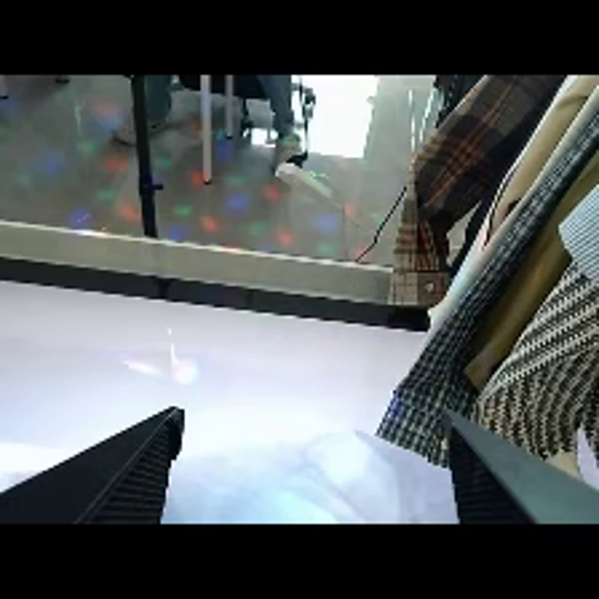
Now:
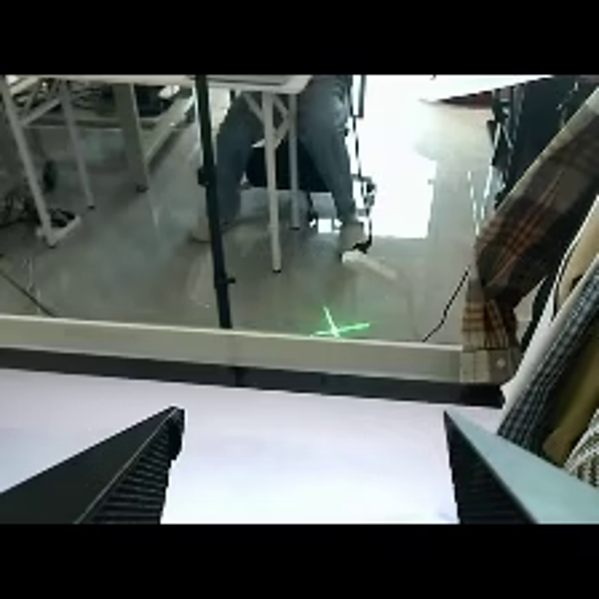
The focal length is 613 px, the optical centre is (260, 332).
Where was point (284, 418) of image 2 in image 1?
[210, 334]
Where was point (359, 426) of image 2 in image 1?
[286, 344]
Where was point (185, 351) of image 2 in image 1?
[107, 260]
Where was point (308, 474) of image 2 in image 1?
[233, 391]
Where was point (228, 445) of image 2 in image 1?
[151, 359]
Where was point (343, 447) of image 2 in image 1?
[269, 365]
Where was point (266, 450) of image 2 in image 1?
[190, 366]
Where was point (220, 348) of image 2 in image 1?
[145, 258]
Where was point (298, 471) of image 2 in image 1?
[222, 388]
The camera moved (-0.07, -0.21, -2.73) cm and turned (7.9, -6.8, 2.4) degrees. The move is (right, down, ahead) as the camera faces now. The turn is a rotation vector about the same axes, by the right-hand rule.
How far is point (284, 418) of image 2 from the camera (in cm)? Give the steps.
In image 1: (210, 334)
Lens distortion: small
With the camera's turn undone = (210, 334) rotated by (-7.9, 6.8, -2.4) degrees = (285, 420)
Shift in y = 420 - 418 = 2 px, too small to triangulate
Depth by eye ≈ 71.5 cm
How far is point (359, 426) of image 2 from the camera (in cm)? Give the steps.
In image 1: (286, 344)
Lens distortion: small
With the camera's turn undone = (286, 344) rotated by (-7.9, 6.8, -2.4) degrees = (363, 427)
Shift in x = 363 - 359 = 4 px, too small to triangulate
Depth by eye ≈ 70.5 cm
